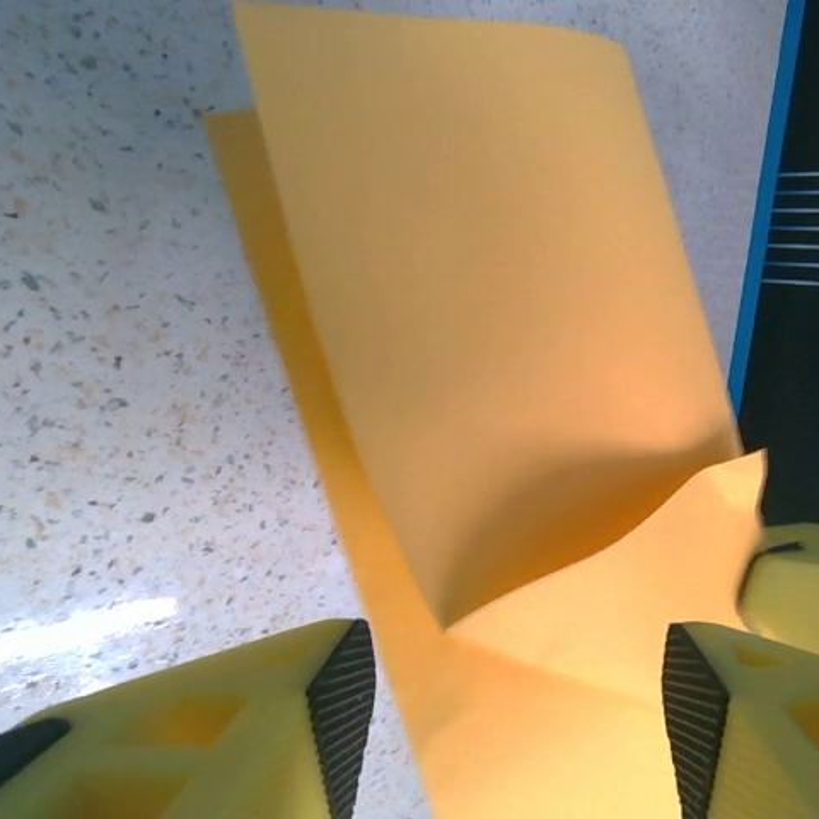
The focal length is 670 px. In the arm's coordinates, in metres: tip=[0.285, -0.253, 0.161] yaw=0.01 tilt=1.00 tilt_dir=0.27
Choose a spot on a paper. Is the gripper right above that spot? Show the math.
Paper: at (509, 342)
Where the gripper would land: (49, 458)
Gap right in the picture ≈ 0.040 m
Gap up in the picture ≈ 0.036 m
Picture right, in the arm's axes = (cos(yaw), sin(yaw)) = (cos(0.01), sin(0.01)) = (1.000, 0.010)
Picture up, in the arm's axes = (-sin(yaw), cos(yaw)) = (-0.010, 1.000)
Move = gap right × picture right + gap up × picture up = 0.040 × (1.000, 0.010) + 0.036 × (-0.010, 1.000) = (0.040, 0.036) m
Target = tip + move = (0.285, -0.253) + (0.040, 0.036) = (0.325, -0.217) m
Distance to move = √(0.040² + 0.036²) = 0.054 m
Lined up (within 0.02 m)? 0.054 ≥ 0.02, so no
